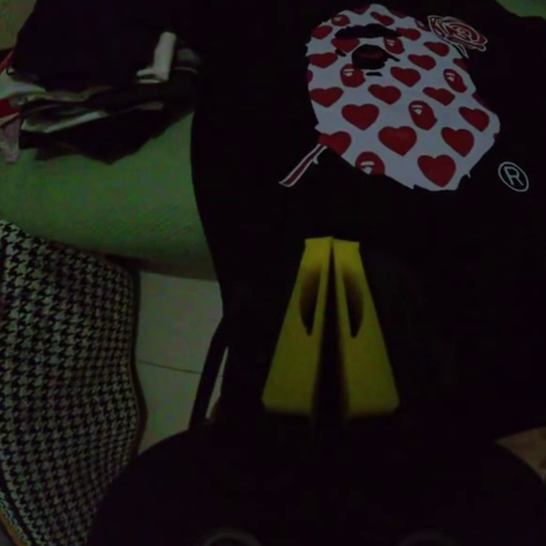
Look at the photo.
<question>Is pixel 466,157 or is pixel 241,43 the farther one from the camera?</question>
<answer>Pixel 241,43.</answer>
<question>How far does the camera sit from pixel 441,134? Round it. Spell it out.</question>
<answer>Fourteen inches.</answer>
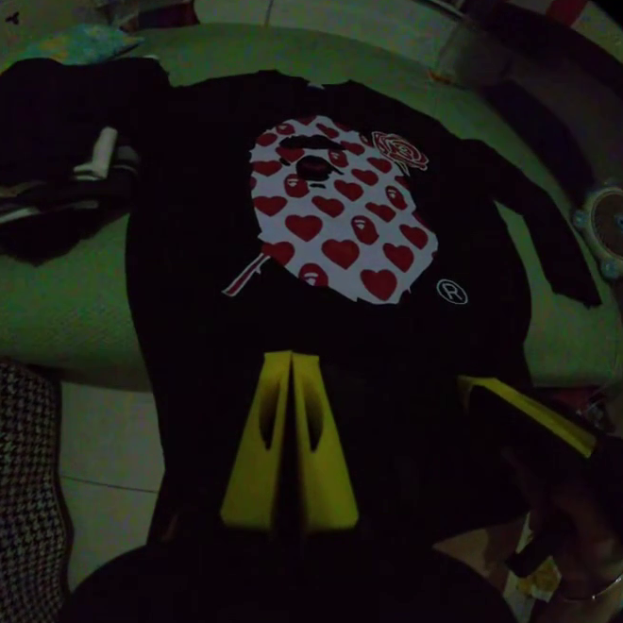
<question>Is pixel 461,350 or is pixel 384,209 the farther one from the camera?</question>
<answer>Pixel 384,209.</answer>
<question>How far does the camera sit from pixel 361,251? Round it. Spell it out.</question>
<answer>Nineteen inches.</answer>
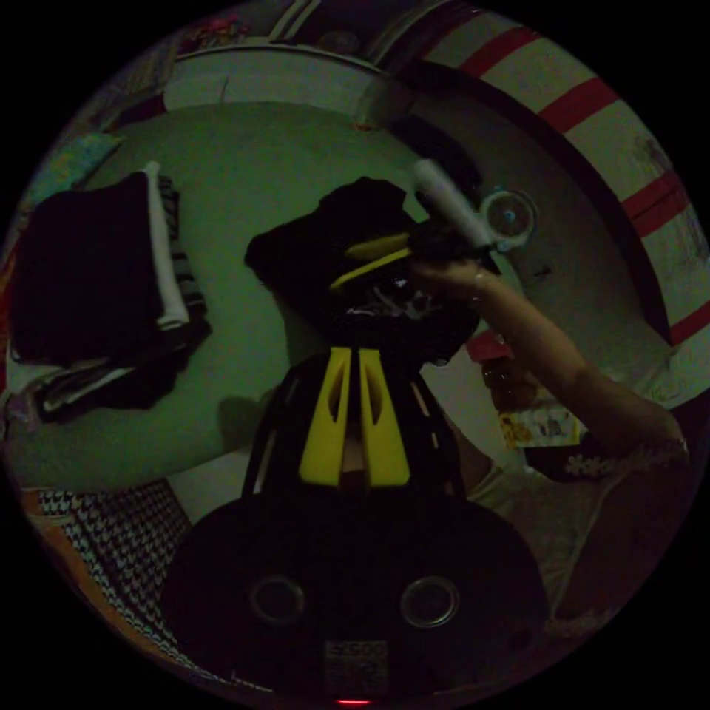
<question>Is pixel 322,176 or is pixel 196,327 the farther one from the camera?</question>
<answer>Pixel 322,176.</answer>
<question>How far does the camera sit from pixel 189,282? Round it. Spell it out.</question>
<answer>Twelve inches.</answer>
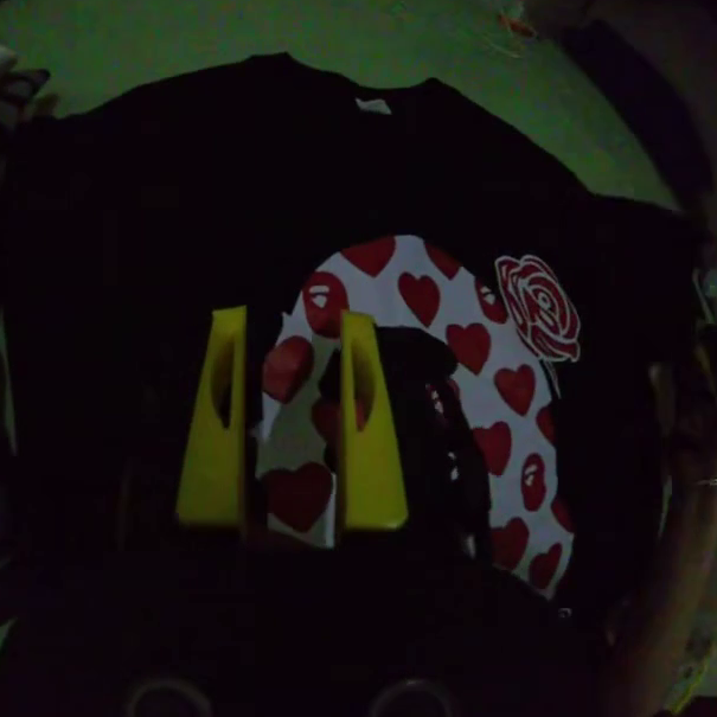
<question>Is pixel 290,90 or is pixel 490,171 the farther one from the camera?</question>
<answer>Pixel 490,171.</answer>
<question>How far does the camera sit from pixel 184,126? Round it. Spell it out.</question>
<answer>Twelve inches.</answer>
